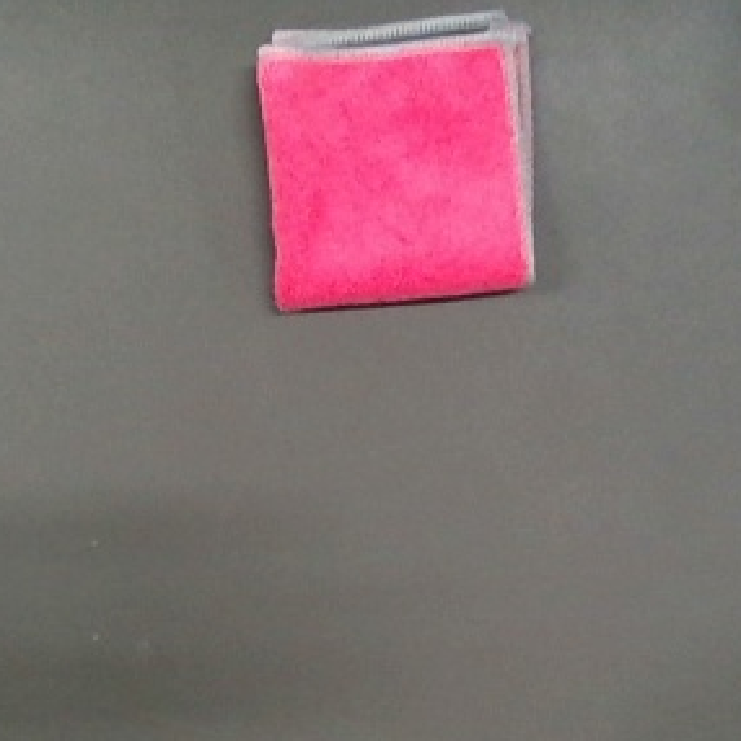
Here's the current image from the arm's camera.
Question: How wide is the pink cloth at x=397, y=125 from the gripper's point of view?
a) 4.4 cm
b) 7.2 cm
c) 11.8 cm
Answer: c)

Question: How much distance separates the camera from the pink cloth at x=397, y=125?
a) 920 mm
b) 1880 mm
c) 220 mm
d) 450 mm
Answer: d)

